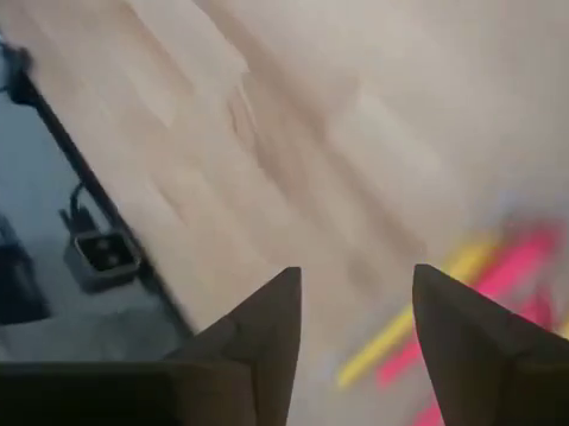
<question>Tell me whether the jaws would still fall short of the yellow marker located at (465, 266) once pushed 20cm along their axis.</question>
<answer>Nope.</answer>
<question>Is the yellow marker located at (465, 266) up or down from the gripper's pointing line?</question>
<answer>Down.</answer>
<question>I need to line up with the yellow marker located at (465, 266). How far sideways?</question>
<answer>Right: 7cm.</answer>
